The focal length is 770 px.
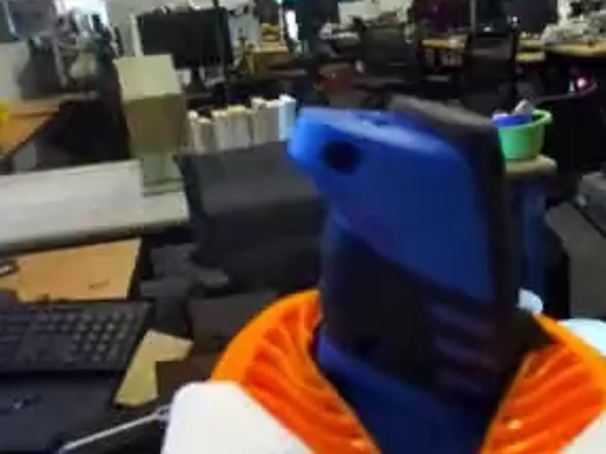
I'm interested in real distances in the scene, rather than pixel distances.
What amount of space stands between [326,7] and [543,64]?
5.681 feet

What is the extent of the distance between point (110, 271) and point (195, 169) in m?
0.410

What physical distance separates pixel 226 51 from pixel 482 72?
1.631 m

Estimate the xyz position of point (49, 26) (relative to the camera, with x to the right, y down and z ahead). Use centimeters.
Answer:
(-164.8, -132.3, 554.4)

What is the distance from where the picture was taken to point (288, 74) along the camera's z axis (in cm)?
532.4

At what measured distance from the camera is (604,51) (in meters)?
4.152

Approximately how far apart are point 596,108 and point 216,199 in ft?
9.426

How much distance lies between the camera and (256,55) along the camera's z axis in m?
5.298

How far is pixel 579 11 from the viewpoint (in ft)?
16.186

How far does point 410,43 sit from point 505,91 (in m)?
1.010

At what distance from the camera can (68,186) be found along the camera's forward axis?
108.79 inches

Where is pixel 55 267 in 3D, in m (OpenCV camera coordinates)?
(-0.567, 0.097, 1.913)

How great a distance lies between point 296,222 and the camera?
209.6cm

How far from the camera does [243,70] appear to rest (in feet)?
17.394

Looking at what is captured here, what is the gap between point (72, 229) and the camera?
2.234 m

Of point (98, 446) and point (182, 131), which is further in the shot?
point (182, 131)

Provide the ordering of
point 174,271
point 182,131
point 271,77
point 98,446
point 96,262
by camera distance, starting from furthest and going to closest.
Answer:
point 271,77 > point 182,131 > point 174,271 > point 96,262 > point 98,446

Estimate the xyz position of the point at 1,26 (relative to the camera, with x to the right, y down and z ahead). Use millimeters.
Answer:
(-1884, -1266, 5357)

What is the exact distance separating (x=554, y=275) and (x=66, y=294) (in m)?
1.478

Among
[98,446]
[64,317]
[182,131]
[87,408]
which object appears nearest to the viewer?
[98,446]

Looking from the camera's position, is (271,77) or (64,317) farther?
(271,77)

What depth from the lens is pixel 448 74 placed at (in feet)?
18.031
